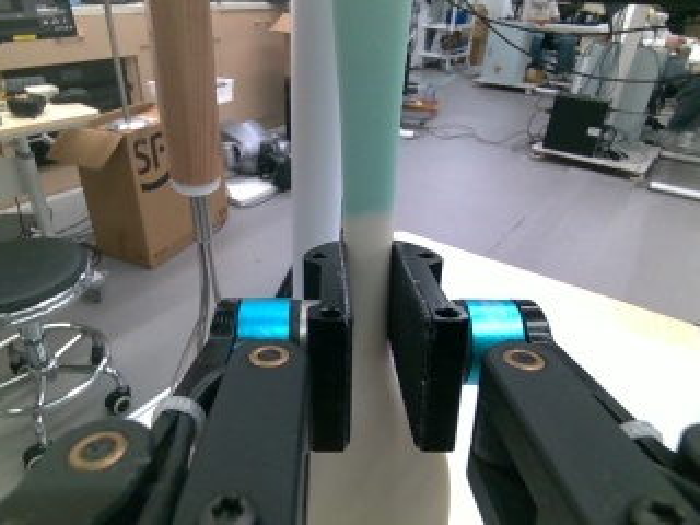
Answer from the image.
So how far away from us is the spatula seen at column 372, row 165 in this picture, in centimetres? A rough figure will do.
9 cm from the camera.
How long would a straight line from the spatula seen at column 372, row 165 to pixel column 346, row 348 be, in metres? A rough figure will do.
That's roughly 0.03 m.
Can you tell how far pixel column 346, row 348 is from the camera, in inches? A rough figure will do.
Somewhere near 3 in.
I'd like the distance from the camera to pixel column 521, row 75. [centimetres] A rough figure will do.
About 506 cm from the camera.
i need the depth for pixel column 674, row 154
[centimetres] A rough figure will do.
Roughly 338 cm from the viewpoint.
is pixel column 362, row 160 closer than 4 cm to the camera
No
